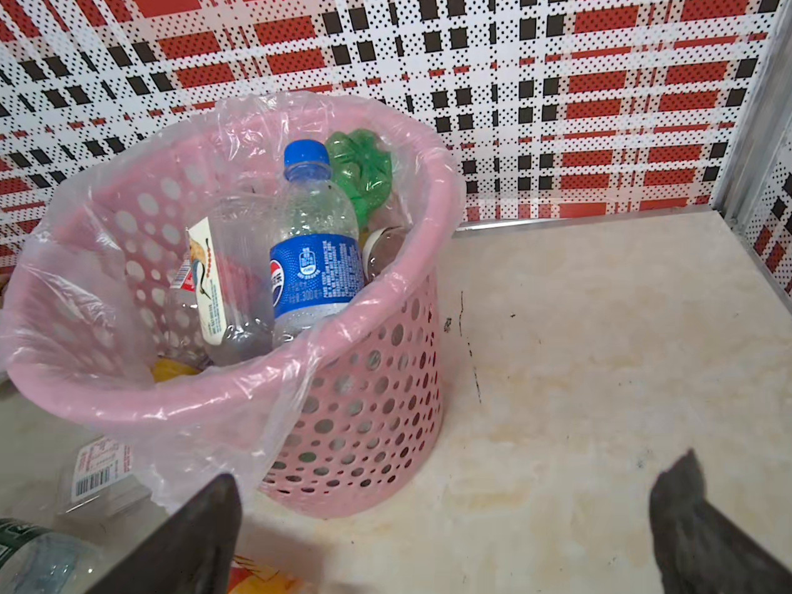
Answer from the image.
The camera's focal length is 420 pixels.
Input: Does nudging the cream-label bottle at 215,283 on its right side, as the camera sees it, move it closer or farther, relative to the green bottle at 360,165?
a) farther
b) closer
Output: a) farther
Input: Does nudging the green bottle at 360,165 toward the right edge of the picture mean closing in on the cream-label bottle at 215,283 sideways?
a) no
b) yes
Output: a) no
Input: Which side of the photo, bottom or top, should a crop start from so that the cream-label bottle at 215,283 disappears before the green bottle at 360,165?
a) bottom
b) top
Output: a) bottom
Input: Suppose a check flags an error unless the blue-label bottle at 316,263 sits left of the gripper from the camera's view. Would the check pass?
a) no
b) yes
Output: b) yes
